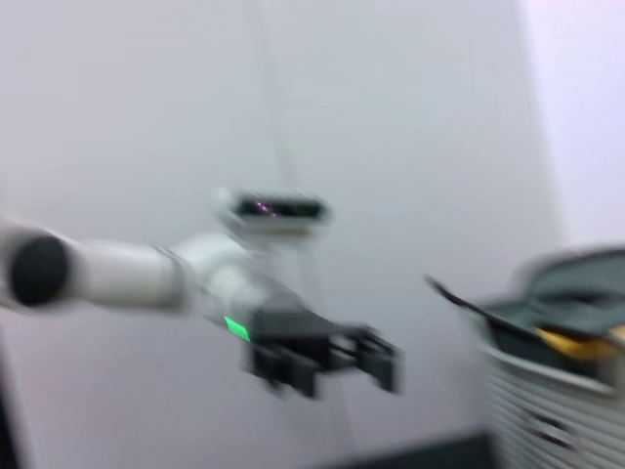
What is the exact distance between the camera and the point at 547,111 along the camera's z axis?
0.924m

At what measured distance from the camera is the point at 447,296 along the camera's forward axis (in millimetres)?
662

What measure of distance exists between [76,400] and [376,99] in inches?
22.12

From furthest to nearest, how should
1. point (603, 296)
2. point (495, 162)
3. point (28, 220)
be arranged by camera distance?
point (495, 162)
point (28, 220)
point (603, 296)

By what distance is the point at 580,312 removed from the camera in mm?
584

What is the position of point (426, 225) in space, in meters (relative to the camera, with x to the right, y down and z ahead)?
(0.157, -0.016, 0.865)

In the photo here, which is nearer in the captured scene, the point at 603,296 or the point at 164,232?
the point at 603,296

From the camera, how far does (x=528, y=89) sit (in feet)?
3.037

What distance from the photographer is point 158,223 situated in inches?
30.01

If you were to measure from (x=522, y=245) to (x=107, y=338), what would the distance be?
23.96 inches

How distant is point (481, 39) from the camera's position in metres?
0.902

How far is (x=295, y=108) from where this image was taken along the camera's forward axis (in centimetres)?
81.2

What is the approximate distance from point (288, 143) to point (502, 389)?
420 mm

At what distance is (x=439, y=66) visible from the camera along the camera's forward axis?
2.879 ft

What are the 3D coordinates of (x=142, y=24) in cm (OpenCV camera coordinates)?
(-22.4, -26.8, 75.7)

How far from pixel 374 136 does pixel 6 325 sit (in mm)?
536

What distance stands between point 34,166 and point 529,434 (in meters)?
0.627

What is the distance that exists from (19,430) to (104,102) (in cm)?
41.5

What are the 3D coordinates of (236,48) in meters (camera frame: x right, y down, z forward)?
(-0.109, -0.249, 0.789)

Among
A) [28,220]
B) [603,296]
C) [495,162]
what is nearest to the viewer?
[603,296]

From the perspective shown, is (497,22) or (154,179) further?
(497,22)

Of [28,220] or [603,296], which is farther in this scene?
[28,220]

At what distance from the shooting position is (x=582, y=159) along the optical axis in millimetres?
877
